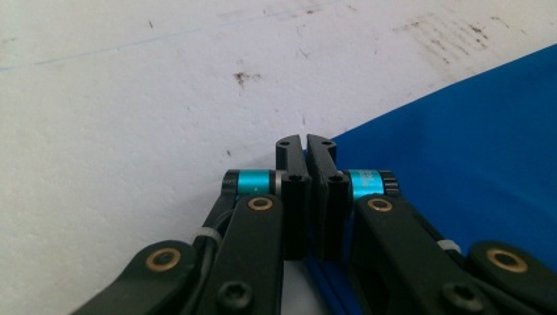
**Question:** Would pixel <30, 130> be more than 200 mm from the camera in this shot?
**Answer:** Nope

**Question:** Measure the straight-line distance from pixel <434, 154> to pixel <30, 130>. Roughly is fine. Tell me briefly.
**Answer:** Somewhere around 164 mm.

**Question:** What is the distance between the camera and pixel <262, 221>? Roughly is fine. Tell me briefly.
**Answer:** Somewhere near 67 mm.

